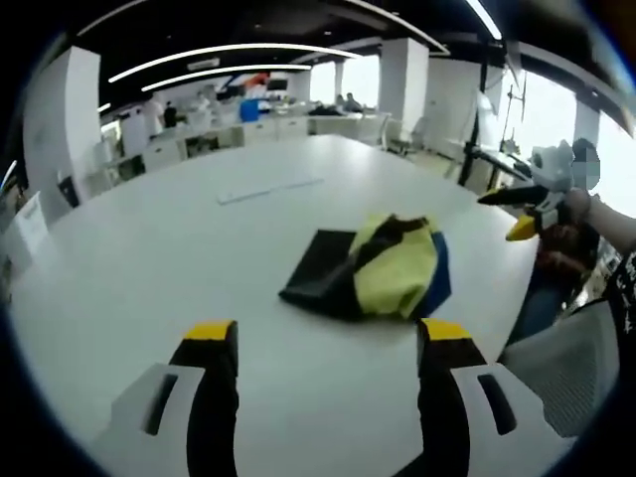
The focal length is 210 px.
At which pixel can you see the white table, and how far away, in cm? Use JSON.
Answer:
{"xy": [200, 258], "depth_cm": 30.9}

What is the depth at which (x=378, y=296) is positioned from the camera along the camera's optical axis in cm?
21.9

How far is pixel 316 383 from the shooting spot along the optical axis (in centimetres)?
17.4

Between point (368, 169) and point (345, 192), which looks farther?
point (368, 169)

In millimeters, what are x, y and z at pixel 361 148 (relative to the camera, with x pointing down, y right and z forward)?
(-404, 169, 939)

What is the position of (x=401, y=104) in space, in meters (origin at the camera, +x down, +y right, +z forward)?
(-2.600, 1.540, 3.494)

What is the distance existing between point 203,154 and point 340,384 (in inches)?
177.92

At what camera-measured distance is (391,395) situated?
0.525 feet

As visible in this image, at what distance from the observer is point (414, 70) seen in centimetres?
300.1

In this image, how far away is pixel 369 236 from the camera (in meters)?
0.365

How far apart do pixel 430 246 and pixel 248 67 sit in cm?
719.5

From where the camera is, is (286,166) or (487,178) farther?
(487,178)

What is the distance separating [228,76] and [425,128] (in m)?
5.719

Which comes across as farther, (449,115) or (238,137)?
(449,115)

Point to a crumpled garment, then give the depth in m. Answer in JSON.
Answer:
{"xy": [383, 266], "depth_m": 0.260}

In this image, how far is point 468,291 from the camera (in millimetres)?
268

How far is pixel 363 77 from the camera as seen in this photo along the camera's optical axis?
14.375ft

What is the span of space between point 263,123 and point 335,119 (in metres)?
1.181

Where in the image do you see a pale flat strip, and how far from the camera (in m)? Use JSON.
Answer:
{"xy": [268, 189], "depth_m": 0.523}

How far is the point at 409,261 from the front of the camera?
26.1 centimetres
